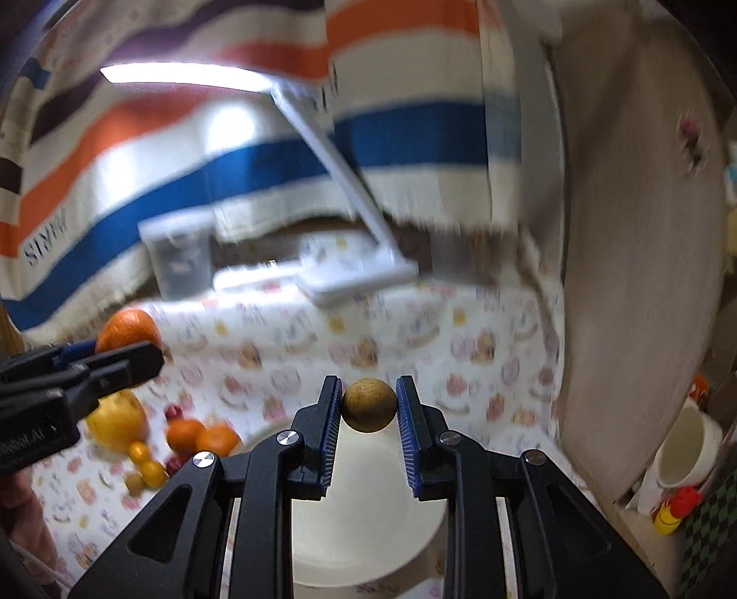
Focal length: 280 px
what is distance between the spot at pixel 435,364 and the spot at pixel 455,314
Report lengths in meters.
0.059
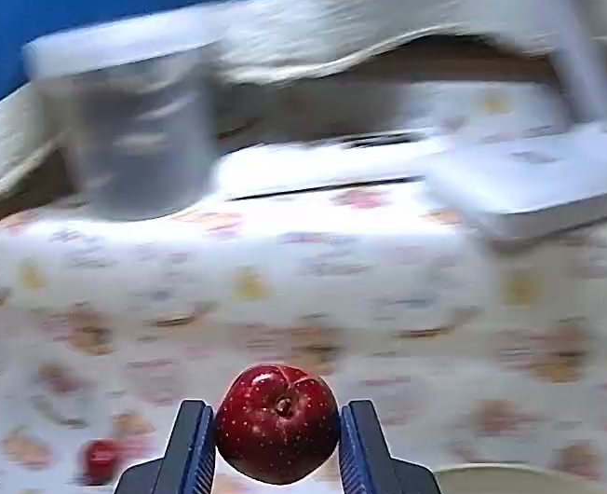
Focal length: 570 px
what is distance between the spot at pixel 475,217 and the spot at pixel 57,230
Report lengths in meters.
0.222
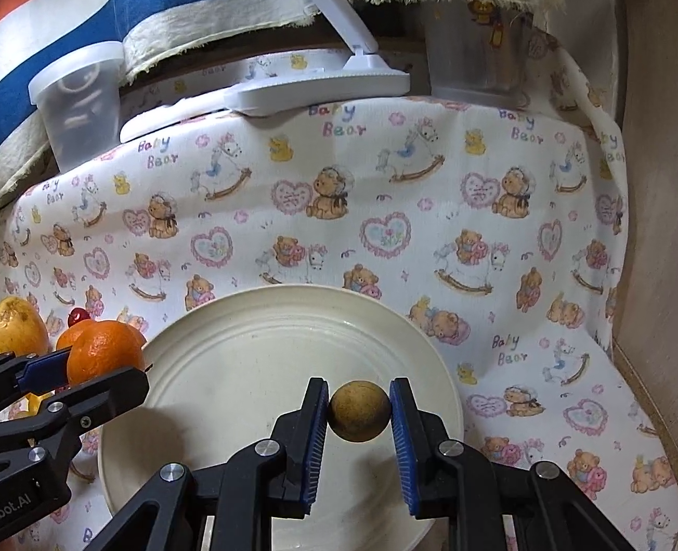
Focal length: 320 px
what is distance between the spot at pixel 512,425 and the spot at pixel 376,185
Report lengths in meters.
0.179
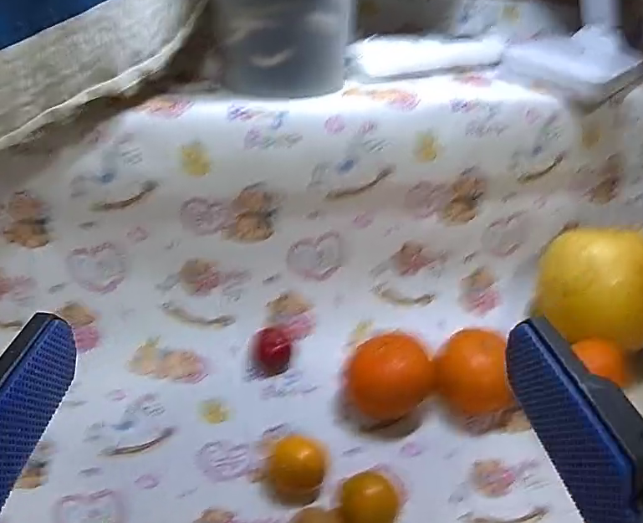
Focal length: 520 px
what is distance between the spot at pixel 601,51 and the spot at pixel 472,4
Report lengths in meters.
0.115
